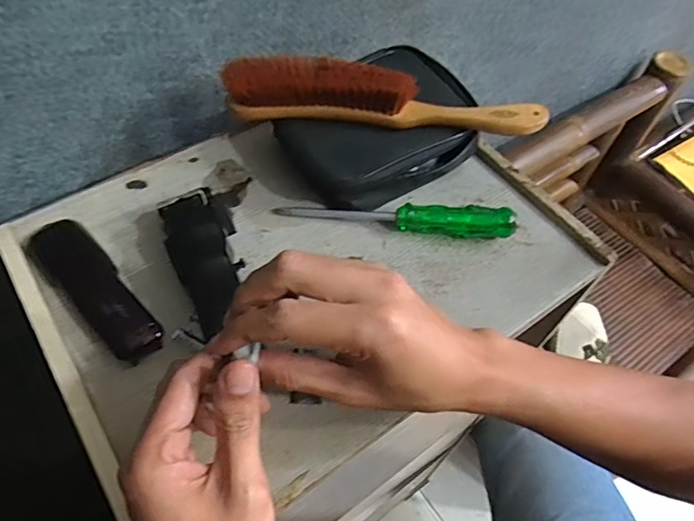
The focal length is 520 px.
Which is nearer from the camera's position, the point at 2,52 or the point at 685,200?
the point at 2,52

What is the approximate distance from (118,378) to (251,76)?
0.246 m

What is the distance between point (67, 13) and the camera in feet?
1.214

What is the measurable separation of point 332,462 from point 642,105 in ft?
3.304

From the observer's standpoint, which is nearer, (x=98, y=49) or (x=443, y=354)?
(x=443, y=354)

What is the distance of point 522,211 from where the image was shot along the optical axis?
449mm

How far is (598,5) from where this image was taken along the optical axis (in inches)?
32.03

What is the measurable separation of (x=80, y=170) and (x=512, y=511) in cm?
61.0

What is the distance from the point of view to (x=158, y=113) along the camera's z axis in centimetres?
47.0

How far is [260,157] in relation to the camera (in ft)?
1.553

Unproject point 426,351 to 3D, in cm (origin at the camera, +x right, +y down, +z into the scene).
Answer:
(4.1, 4.7, 26.8)

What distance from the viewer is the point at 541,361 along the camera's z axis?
336 millimetres

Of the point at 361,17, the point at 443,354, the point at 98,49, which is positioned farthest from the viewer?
the point at 361,17

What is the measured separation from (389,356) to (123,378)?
20.1 cm

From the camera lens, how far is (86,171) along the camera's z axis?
46.3 cm

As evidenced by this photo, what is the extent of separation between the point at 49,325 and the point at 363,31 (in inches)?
16.28

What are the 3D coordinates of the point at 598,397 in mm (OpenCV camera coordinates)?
(165, 90, 340)

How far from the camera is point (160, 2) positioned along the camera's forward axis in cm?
40.4

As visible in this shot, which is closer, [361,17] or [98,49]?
[98,49]

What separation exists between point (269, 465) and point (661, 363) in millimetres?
976

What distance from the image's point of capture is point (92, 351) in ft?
1.191

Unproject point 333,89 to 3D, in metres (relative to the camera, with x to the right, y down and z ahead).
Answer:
(-0.011, -0.134, 0.408)

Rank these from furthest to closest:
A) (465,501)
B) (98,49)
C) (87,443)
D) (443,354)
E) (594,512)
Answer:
(465,501)
(594,512)
(98,49)
(87,443)
(443,354)
